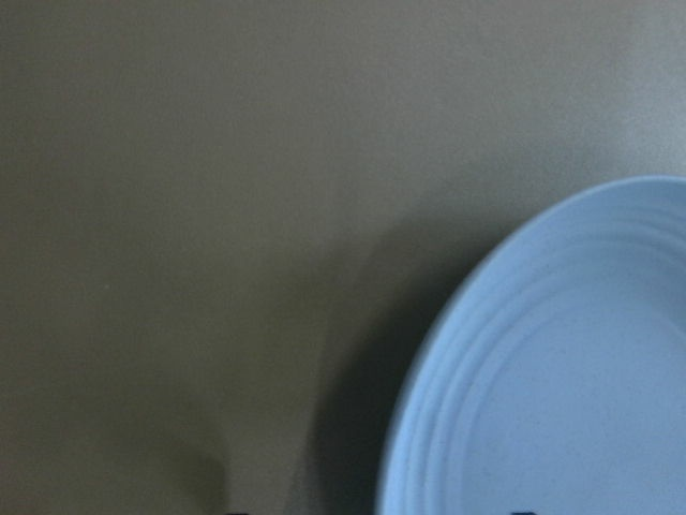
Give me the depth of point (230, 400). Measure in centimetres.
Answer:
15.7 centimetres
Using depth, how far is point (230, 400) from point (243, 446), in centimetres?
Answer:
1.5 centimetres
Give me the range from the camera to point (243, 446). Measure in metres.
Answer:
0.158 metres
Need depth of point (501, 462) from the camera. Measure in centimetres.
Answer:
18.2 centimetres
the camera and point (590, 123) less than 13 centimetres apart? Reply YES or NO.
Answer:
NO
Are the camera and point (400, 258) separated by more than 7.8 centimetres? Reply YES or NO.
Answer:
YES
